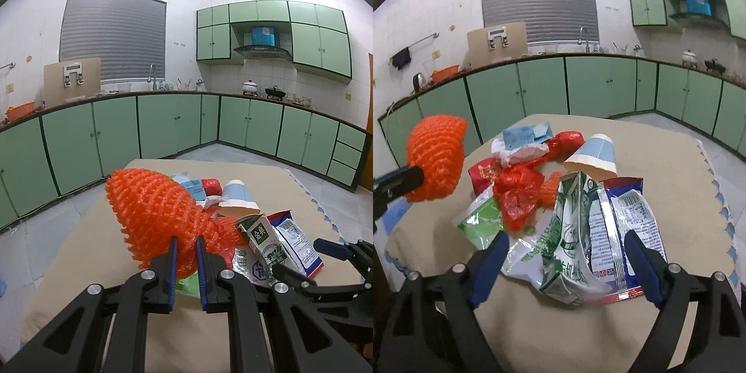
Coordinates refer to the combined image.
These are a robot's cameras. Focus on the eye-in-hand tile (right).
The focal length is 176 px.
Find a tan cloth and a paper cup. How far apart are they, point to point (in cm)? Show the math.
Tan cloth: at (666, 160), depth ≈ 30.8 cm
Paper cup: at (595, 156), depth ≈ 26.4 cm
Difference across the image ≈ 15.4 cm
Depth difference = 30.8 - 26.4 = 4.4 cm
Total distance = sqrt(difference across the image^2 + depth difference^2) = sqrt(15.4^2 + 4.4^2) = 16.0 cm
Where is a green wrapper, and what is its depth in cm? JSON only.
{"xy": [482, 221], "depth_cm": 19.8}
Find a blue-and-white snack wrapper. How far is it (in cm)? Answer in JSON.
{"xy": [625, 218], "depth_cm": 18.4}
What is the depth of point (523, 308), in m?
0.140
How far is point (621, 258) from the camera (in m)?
0.153
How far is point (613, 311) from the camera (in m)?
0.132
